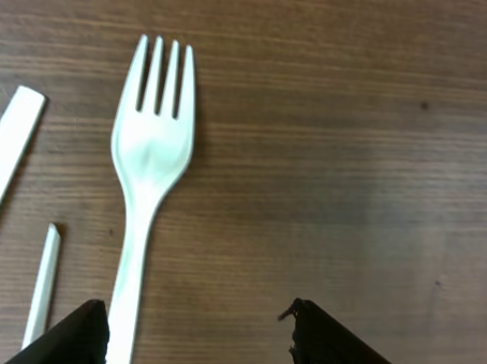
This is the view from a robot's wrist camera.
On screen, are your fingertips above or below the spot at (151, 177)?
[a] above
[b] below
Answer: [b] below
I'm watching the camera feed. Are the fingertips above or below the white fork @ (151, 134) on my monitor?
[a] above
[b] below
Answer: [b] below
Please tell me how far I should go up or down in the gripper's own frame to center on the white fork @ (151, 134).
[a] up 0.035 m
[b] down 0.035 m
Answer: [a] up 0.035 m
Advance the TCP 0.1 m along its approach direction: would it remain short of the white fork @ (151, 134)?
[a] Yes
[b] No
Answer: [b] No
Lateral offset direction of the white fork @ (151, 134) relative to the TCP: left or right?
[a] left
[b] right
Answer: [a] left
